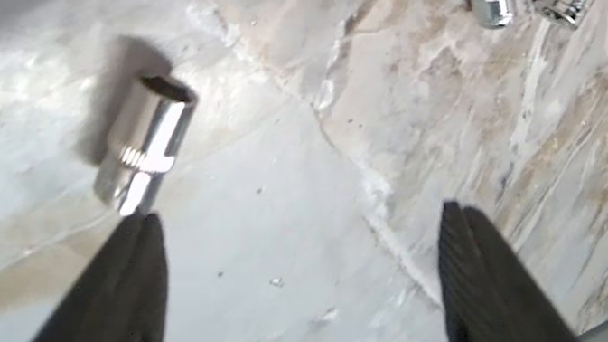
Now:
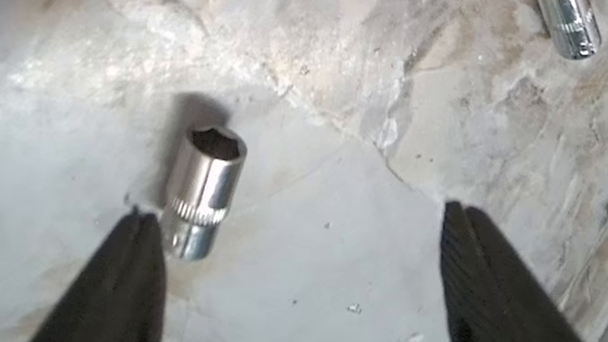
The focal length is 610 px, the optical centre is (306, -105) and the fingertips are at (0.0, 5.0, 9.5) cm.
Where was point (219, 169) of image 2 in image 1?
[175, 112]
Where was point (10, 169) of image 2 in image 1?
out of view
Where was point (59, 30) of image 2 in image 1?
out of view
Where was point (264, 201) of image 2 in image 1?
[201, 160]
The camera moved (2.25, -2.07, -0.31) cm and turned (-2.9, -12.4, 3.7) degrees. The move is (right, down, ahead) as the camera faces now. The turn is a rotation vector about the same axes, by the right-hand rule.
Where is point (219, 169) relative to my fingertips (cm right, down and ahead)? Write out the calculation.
Same point in image 1: (175, 112)
Lens distortion: small
With the camera's turn undone = (175, 112) rotated by (2.9, 12.4, -3.7) degrees = (323, 77)
Shift in x = 323 - 219 = 104 px
Pixels from centre = 323 - 306 = 17 px
Depth = (focal length · move right - pixels from centre · move ahead) / shift = (610 · 2.25 - 17 · (-0.31)) / 104 = (1372.5 - (-5.27)) / 104 = 1377.77 / 104 = 13.2 cm
Right of the camera ≈ -1.9 cm
Down from the camera ≈ 5.6 cm
From the fingertips = (right, down, depth) - fingertips = (-1.9, 5.6, 13.2) - (0.0, 5.0, 9.5) = (-1.9, 0.6, 3.7) cm
If I closed now, would that point be between the fingertips? no
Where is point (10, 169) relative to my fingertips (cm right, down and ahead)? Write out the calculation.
Same point in image 1: out of view, so can't triangulate
Estimated depth ≈ 13.5 cm
Right of the camera ≈ -6.6 cm
Down from the camera ≈ 5.6 cm
From the fingertips = (right, down, depth) - fingertips = (-6.6, 5.6, 13.5) - (0.0, 5.0, 9.5) = (-6.6, 0.6, 4.0) cm
If I closed now, would that point be between the fingertips? no
